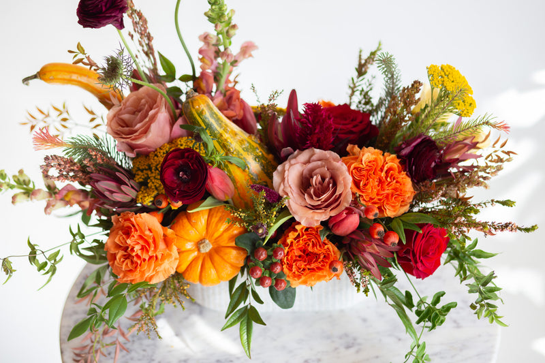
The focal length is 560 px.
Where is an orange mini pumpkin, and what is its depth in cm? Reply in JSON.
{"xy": [208, 246], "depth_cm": 59.6}
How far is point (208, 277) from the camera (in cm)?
60.1
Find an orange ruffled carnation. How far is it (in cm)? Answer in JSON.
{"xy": [140, 248], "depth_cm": 55.9}
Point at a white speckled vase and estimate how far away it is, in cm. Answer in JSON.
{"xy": [302, 298], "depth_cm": 67.7}
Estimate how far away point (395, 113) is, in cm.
61.0
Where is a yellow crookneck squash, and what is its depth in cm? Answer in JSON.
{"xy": [232, 147], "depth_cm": 60.2}
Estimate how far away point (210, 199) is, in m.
0.580
